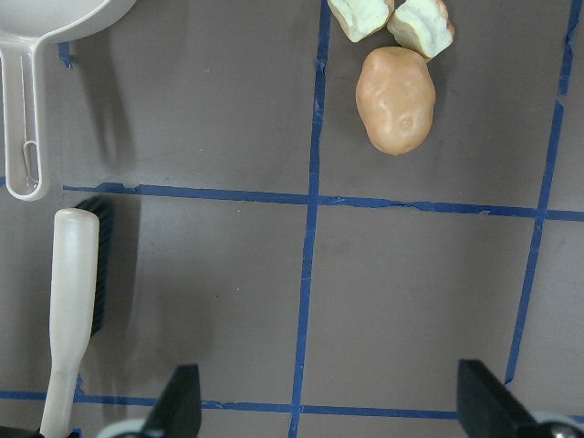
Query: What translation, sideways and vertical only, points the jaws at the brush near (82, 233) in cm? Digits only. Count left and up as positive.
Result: +21, +2
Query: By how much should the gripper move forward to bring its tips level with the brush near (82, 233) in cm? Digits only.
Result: 24
